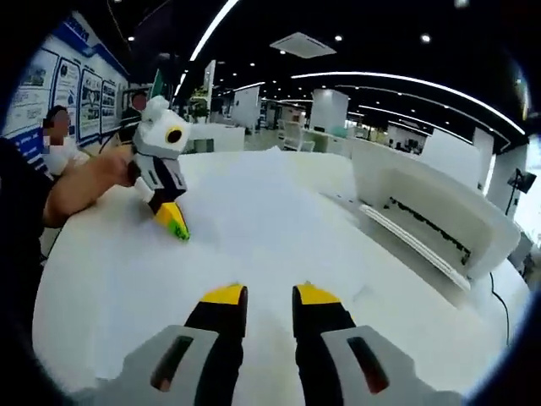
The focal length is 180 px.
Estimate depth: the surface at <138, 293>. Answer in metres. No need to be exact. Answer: Depth: 0.13 metres.
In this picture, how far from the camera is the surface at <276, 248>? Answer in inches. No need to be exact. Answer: The camera is 9 inches from the surface at <276, 248>.
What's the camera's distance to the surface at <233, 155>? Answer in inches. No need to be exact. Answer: About 26 inches.
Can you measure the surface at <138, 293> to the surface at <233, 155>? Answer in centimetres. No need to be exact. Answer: The distance is about 60 centimetres.
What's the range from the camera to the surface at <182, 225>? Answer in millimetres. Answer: That's 196 millimetres.
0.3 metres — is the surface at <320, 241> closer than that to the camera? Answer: yes
